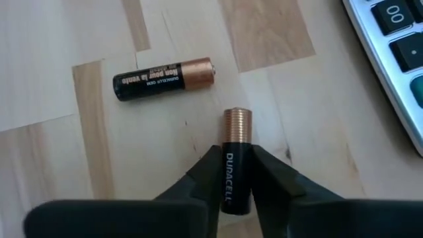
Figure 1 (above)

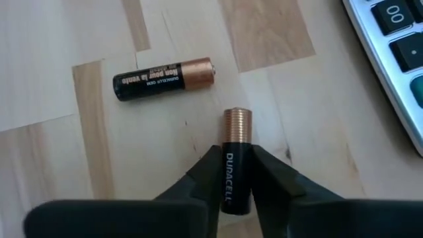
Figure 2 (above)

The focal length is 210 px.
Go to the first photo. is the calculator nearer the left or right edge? right
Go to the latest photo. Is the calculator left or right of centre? right
